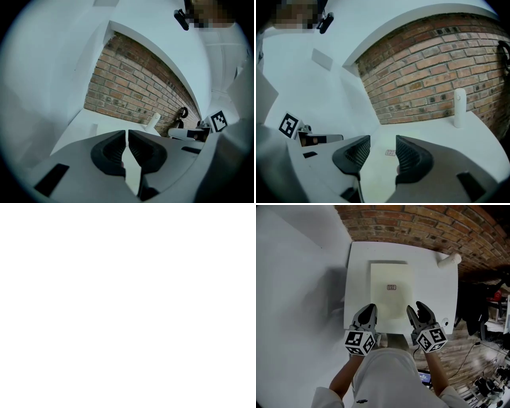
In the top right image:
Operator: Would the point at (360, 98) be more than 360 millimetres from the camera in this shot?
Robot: Yes.
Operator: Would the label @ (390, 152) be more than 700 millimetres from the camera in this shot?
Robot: No.
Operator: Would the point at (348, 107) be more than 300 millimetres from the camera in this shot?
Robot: Yes.
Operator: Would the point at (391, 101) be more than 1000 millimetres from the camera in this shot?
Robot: No.
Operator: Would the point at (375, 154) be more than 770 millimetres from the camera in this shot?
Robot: No.
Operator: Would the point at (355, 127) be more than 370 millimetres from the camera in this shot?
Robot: Yes.
